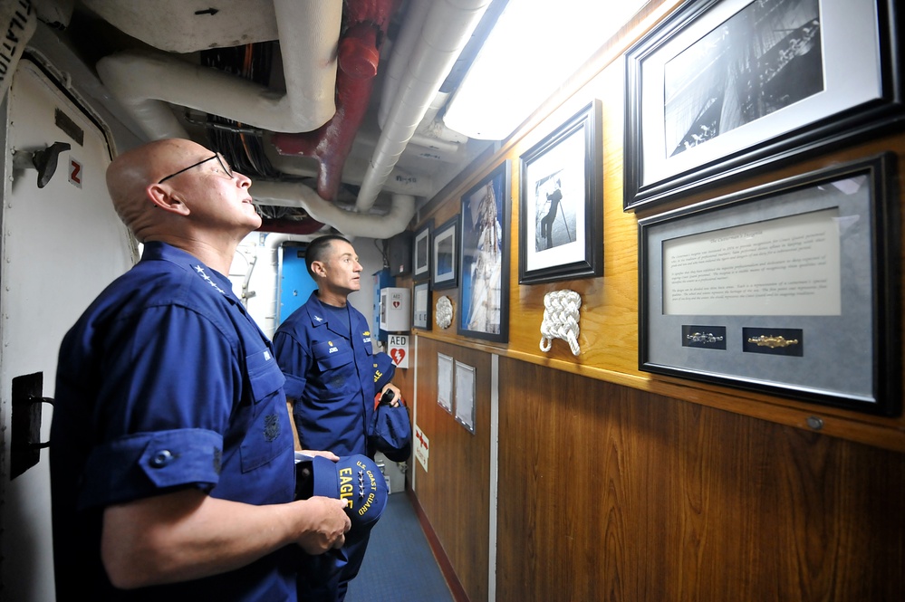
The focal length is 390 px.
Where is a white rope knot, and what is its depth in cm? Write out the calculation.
Position in the image: (561, 320)
Opposite edges: (548, 350), (563, 291)
Apparent span = sqrt((563 - 548)^2 + (350 - 291)^2) = 61 px
Actual span ≈ 15.1 cm
Depth = focal length * actual span / apparent span = 390 * 15.1 / 61 = 96.5 cm
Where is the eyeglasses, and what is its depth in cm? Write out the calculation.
Position in the image: (199, 163)
Opposite edges: (158, 181), (225, 163)
Apparent span = sqrt((225 - 158)^2 + (181 - 163)^2) = 69 px
Actual span ≈ 15.3 cm
Depth = focal length * actual span / apparent span = 390 * 15.3 / 69 = 86.5 cm
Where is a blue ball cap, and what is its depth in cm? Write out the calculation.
Position in the image: (352, 488)
Opposite edges: (319, 455), (379, 519)
Apparent span = sqrt((379 - 319)^2 + (519 - 455)^2) = 88 px
Actual span ≈ 19.8 cm
Depth = focal length * actual span / apparent span = 390 * 19.8 / 88 = 87.8 cm
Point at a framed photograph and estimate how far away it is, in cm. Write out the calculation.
Position in the image: (563, 203)
Opposite edges: (551, 281), (592, 101)
Apparent span = sqrt((592 - 551)^2 + (281 - 101)^2) = 185 px
Actual span ≈ 44.6 cm
Depth = focal length * actual span / apparent span = 390 * 44.6 / 185 = 94.0 cm
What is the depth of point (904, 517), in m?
0.49
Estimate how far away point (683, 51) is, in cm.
69.9
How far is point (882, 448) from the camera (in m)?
0.50
